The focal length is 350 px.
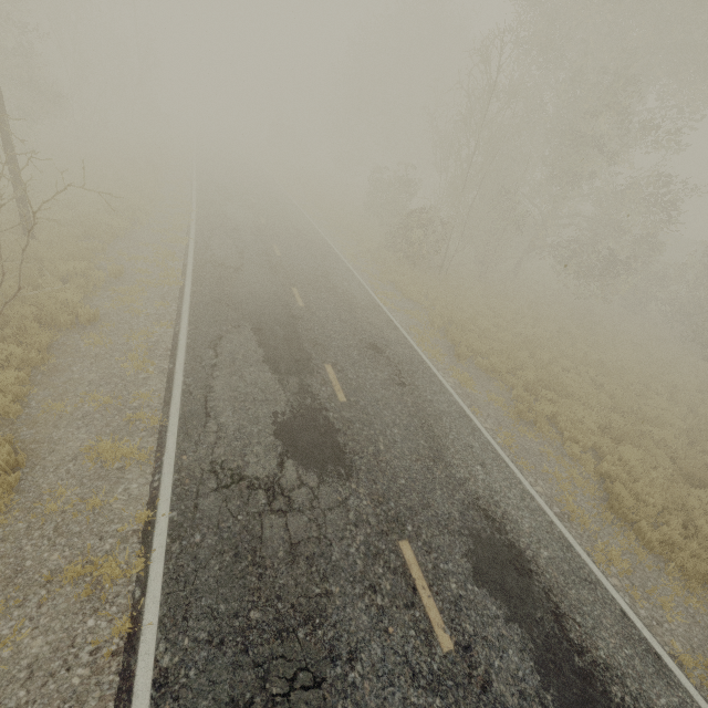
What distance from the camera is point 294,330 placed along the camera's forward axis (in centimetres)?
1084

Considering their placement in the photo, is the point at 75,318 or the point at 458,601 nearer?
the point at 458,601

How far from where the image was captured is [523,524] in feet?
22.6

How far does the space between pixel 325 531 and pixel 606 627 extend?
15.4 ft

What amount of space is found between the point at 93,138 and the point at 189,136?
2208cm

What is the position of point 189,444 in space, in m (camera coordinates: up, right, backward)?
(-1.67, -3.04, -6.55)

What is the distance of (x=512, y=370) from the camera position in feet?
40.4

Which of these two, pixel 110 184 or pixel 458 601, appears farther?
pixel 110 184

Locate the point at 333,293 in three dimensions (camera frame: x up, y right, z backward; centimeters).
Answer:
(240, -81, -1407)

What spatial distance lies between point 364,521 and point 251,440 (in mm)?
2620

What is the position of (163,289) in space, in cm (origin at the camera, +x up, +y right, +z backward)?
(210, -618, -1147)

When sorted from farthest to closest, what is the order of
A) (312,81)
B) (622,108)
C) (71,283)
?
(312,81)
(622,108)
(71,283)

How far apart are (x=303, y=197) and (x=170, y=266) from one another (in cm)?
2162

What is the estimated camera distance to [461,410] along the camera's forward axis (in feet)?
31.8

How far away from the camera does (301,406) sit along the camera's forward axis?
316 inches

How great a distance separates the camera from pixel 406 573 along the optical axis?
5.45m

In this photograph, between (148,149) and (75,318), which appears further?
(148,149)

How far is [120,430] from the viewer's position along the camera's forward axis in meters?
6.62

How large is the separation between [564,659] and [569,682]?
258mm

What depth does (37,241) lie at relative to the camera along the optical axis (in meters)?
11.9

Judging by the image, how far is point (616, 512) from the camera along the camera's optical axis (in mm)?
8062

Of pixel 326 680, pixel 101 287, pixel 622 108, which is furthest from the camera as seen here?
pixel 622 108

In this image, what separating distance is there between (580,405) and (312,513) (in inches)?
397
